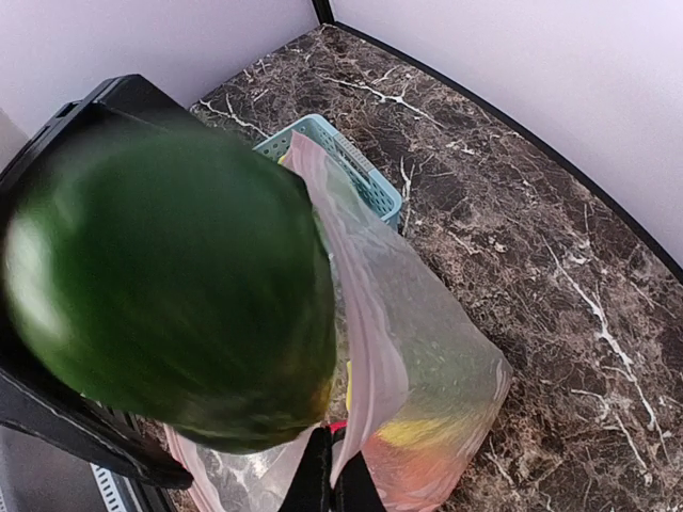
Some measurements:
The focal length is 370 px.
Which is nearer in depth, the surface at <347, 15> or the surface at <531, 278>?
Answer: the surface at <531, 278>
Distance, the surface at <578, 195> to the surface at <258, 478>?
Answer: about 0.543 m
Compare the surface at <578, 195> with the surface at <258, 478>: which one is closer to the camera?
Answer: the surface at <258, 478>
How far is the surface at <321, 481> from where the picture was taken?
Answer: about 0.067 m
